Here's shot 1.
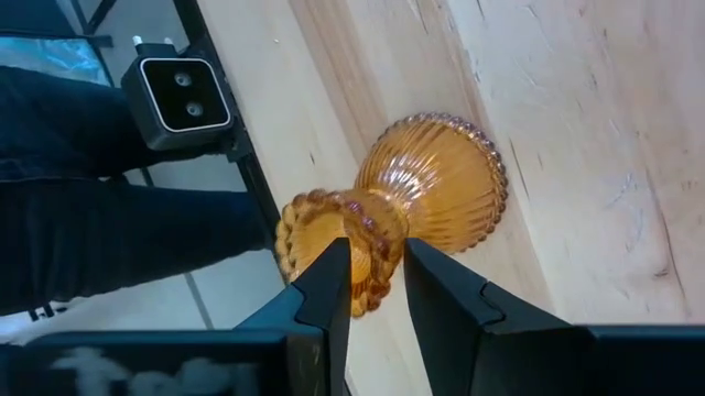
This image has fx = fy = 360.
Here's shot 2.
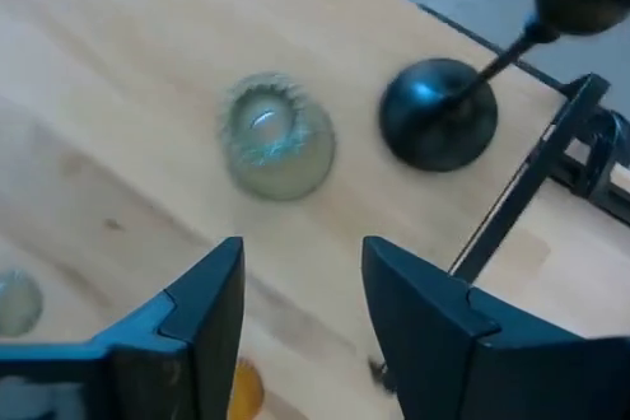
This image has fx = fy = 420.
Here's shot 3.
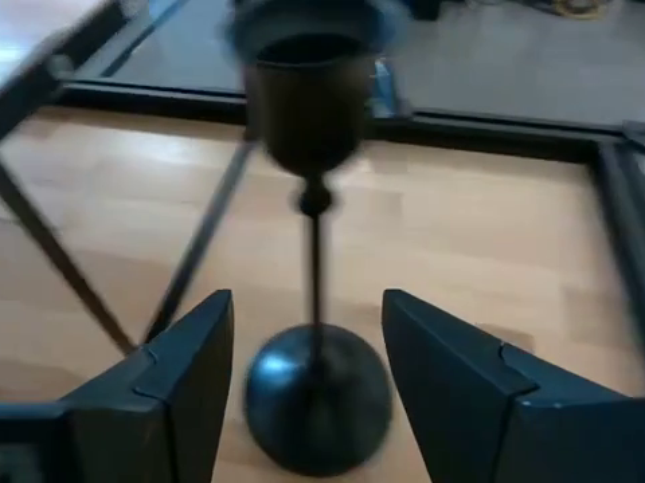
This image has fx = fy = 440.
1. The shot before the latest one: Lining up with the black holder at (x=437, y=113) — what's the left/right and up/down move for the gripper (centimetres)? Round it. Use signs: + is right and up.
[8, 1]
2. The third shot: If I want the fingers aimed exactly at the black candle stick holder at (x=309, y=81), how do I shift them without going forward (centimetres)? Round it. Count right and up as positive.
[0, 5]
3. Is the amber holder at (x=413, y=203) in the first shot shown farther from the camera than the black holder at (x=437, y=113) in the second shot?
no
